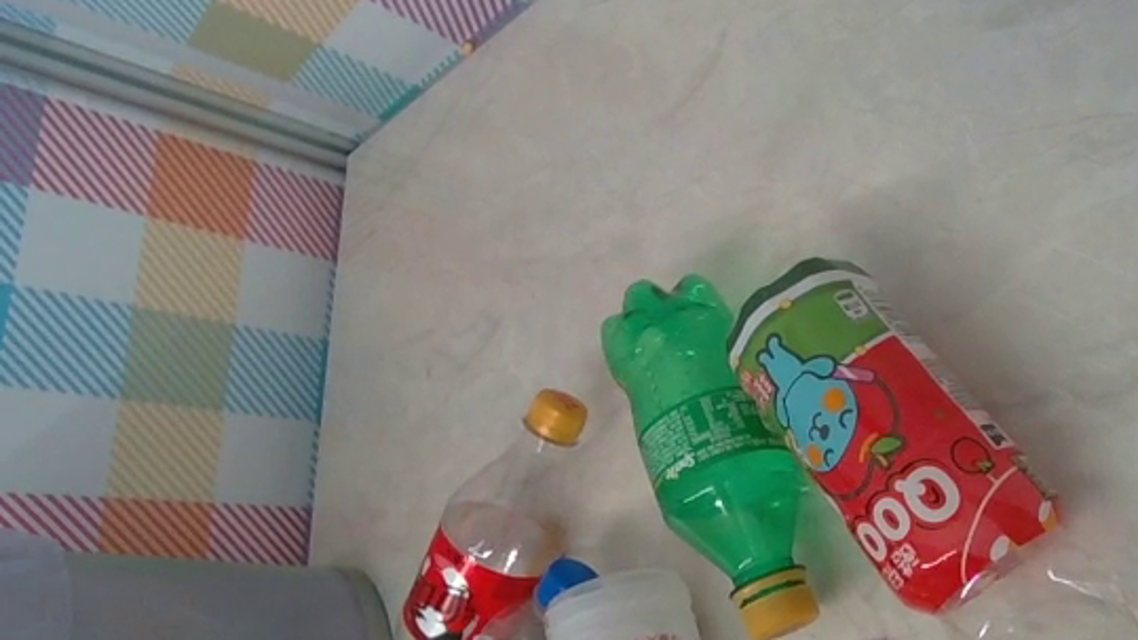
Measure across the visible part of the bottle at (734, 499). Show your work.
Actual span ~ 16.9 cm
Opposite edges: (638, 282), (793, 631)
Span in pixels = sqrt((793 - 638)**2 + (631 - 282)**2) = 382 px
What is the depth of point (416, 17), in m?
0.677
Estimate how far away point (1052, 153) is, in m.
0.299
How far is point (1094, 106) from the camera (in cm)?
29.0
